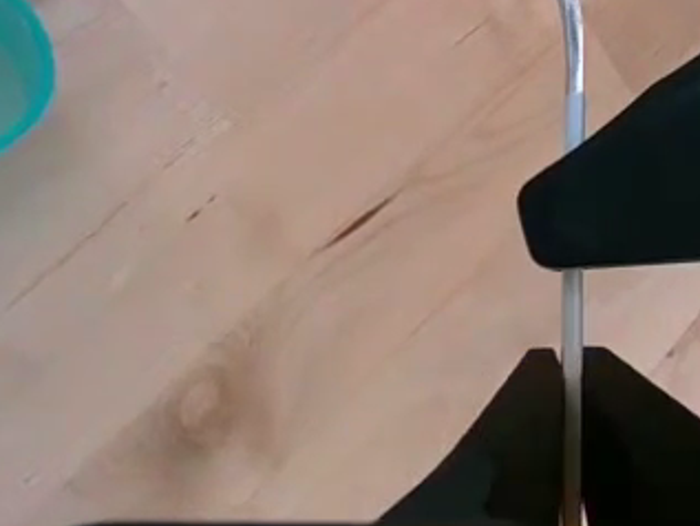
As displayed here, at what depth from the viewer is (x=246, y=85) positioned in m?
0.238

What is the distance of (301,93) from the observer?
9.54 inches

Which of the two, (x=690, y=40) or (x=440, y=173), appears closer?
(x=440, y=173)

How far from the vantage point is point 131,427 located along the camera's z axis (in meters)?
0.237

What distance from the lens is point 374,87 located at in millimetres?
249

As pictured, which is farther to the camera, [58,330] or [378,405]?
[378,405]

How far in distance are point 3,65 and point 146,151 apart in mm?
42

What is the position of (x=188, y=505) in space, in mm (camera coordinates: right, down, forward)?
(-50, 77, 244)

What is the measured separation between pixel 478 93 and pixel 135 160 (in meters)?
0.118

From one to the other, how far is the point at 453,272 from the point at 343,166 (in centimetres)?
5.6

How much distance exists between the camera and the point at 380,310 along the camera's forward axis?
0.842 feet

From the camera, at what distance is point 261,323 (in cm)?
24.6

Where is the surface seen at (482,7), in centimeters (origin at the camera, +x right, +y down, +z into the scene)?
(4.9, -9.4, 25.8)

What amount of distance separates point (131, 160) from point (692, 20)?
0.231m

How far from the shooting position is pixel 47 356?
229mm

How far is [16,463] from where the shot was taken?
0.751 feet

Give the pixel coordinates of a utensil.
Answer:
(575, 111)
